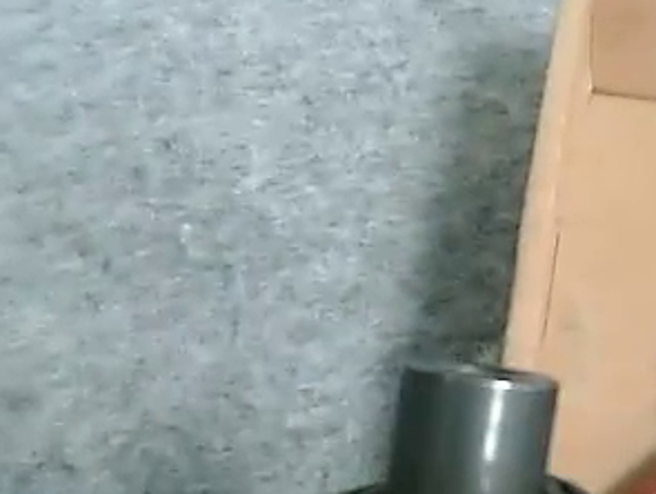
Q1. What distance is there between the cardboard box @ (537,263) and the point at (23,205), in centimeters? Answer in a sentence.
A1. The Euclidean distance from the cardboard box @ (537,263) to the point at (23,205) measures 12.9cm.

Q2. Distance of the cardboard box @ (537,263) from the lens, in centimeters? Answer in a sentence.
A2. In camera coordinates, the cardboard box @ (537,263) has a depth of 17.7cm.

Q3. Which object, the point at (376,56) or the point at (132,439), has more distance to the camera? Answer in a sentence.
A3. As for the point at (376,56) and the point at (132,439), the farther away is the point at (376,56).

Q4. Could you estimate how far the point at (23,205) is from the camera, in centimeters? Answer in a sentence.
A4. The point at (23,205) is at a depth of 25.0cm.

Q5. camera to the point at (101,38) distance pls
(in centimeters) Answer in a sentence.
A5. The camera sees the point at (101,38) at a depth of 29.0cm.

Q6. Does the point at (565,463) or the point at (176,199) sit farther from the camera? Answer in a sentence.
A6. Comparing how far the point at (565,463) and the point at (176,199) are from the camera, the farther is the point at (176,199).

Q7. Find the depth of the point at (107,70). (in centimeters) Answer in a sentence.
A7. Seen from the camera, the point at (107,70) lies at a depth of 28.1cm.

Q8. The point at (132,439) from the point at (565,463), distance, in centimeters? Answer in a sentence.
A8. The point at (132,439) and the point at (565,463) sit about 8.5cm from each other.

